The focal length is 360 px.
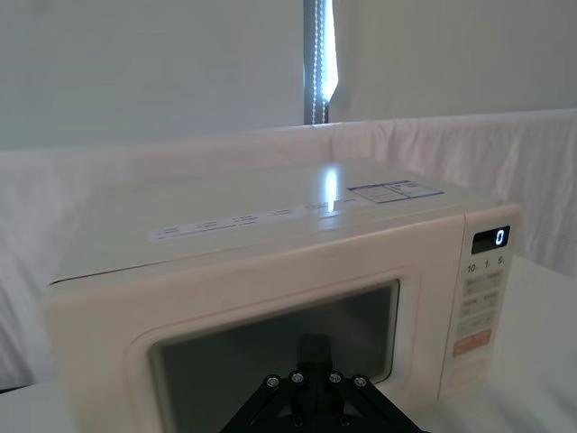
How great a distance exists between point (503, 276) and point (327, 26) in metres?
0.647

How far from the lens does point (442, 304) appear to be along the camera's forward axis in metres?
0.366

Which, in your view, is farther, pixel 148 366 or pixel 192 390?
pixel 192 390

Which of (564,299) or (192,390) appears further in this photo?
(564,299)

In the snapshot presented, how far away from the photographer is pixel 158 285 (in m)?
0.241

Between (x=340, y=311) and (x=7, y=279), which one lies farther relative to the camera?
(x=7, y=279)

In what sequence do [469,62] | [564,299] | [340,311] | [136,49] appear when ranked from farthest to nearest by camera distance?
1. [469,62]
2. [136,49]
3. [564,299]
4. [340,311]

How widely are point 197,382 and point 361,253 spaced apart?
0.168 m

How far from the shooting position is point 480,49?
0.939m

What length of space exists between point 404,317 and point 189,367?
0.206 m

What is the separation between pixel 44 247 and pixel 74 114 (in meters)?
0.307

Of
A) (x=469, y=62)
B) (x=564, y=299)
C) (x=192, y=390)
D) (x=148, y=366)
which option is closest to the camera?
(x=148, y=366)

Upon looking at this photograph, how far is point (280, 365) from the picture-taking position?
1.031ft

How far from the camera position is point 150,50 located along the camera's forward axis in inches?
27.57

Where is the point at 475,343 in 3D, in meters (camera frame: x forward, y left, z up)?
(0.412, -0.214, -0.148)

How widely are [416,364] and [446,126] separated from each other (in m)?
0.535

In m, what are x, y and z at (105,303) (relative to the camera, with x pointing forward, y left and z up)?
(0.230, 0.120, -0.056)

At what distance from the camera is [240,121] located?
808 mm

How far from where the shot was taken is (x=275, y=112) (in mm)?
830

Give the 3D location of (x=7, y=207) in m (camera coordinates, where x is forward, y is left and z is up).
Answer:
(0.470, 0.377, 0.011)

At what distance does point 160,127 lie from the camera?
75.0 centimetres

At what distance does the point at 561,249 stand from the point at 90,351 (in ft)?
4.065

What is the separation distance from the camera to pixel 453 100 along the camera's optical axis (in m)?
0.965
